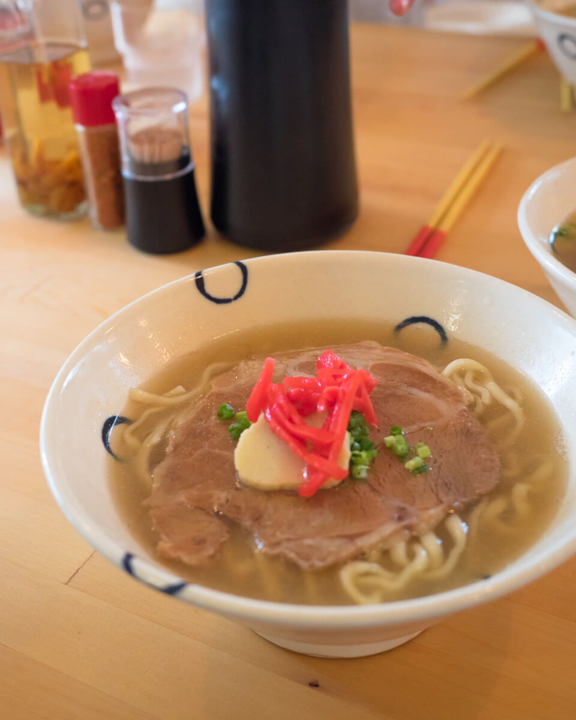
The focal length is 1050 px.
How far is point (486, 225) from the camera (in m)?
0.61
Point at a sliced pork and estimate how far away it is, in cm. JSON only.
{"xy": [333, 510], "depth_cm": 39.1}
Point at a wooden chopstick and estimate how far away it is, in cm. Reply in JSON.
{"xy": [449, 198], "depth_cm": 62.7}
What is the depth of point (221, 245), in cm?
60.2
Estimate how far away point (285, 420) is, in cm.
39.1
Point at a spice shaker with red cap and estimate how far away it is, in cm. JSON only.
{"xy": [99, 145], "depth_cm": 59.8}
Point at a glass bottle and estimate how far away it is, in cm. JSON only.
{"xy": [158, 170], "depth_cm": 57.3}
